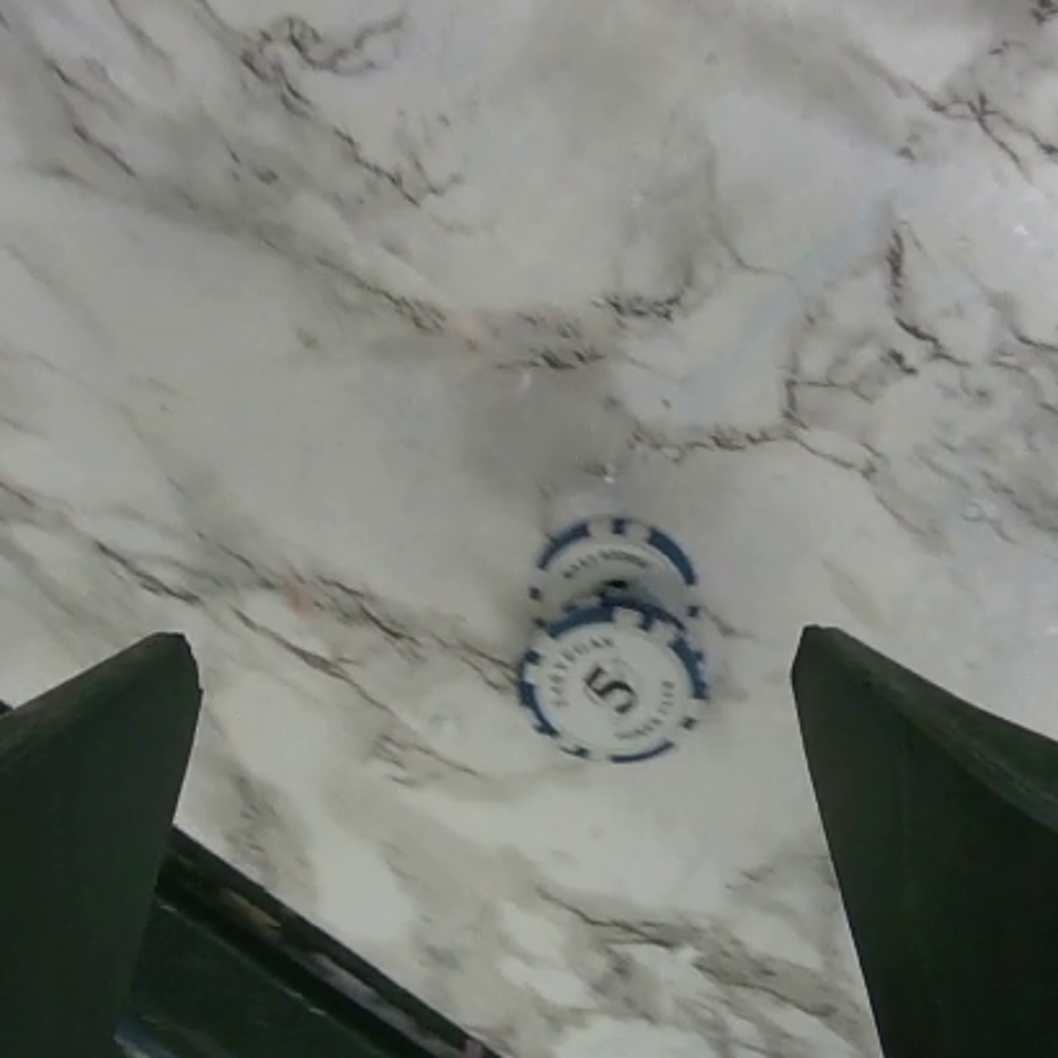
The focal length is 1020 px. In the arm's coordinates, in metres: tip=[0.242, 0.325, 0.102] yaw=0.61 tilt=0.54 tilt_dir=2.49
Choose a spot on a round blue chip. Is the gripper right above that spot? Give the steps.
Round blue chip: pixel (612, 679)
Going straight down, the gripper lands at: (577, 470)
Gap right in the image ~ 0.010 m
Gap up in the image ~ -0.043 m
Image right, in the arm's axes = (cos(yaw), sin(yaw)) = (cos(0.61), sin(0.61)) = (0.820, 0.573)
Image up, in the arm's axes = (-sin(yaw), cos(yaw)) = (-0.573, 0.820)
Move = gap right * image right + gap up * image up = 0.010 * (0.820, 0.573) + (-0.043) * (-0.573, 0.820) = (0.033, -0.030) m
Target = tip + move = (0.242, 0.325) + (0.033, -0.030) = (0.275, 0.295) m
Length of the move = sqrt(0.033**2 + (-0.030)**2) = 0.045 m
Lined up (within 0.02 m)? 0.045 >= 0.02, so no
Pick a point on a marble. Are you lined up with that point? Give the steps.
Marble: pixel (215, 256)
Going straight down, the gripper lands at: (577, 470)
Gap right in the image ~ -0.082 m
Gap up in the image ~ 0.048 m
Image right, in the arm's axes = (cos(yaw), sin(yaw)) = (cos(0.61), sin(0.61)) = (0.820, 0.573)
Image up, in the arm's axes = (-sin(yaw), cos(yaw)) = (-0.573, 0.820)
Move = gap right * image right + gap up * image up = -0.082 * (0.820, 0.573) + 0.048 * (-0.573, 0.820) = (-0.095, -0.008) m
Target = tip + move = (0.242, 0.325) + (-0.095, -0.008) = (0.147, 0.317) m
Length of the move = sqrt((-0.095)**2 + (-0.008)**2) = 0.095 m
Lined up (within 0.02 m)? 0.095 >= 0.02, so no
